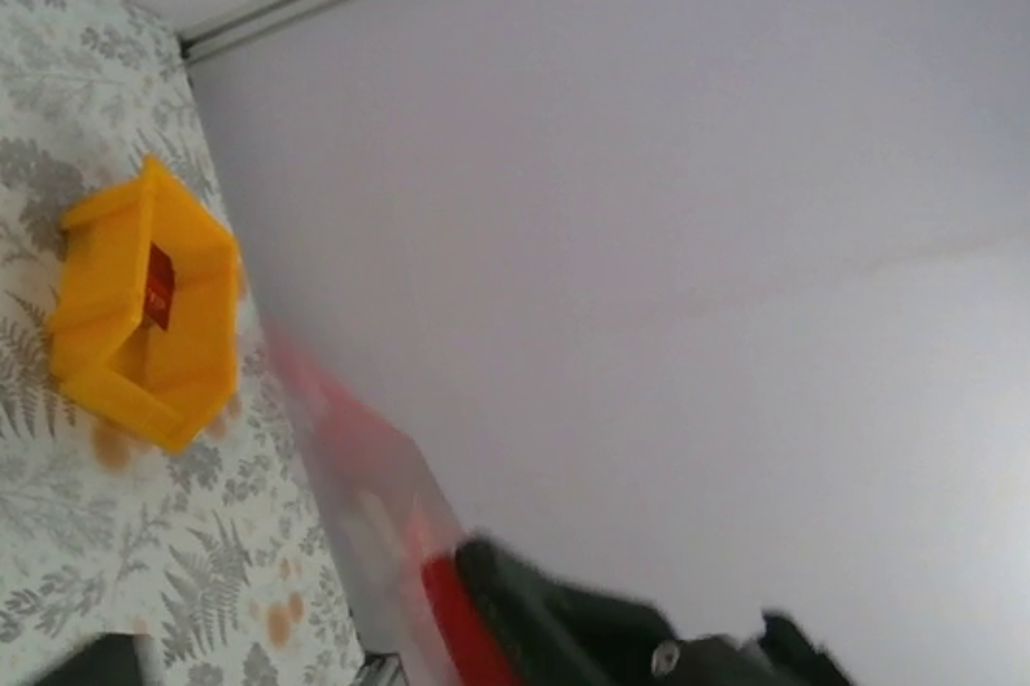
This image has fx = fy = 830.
Query: What does the orange bin measure lengthwise?
Result: 198 mm
Query: What would you say the width of the orange bin is?
Result: 134 mm
Query: From this vantage point, how far off is the orange bin?
Result: 567 mm
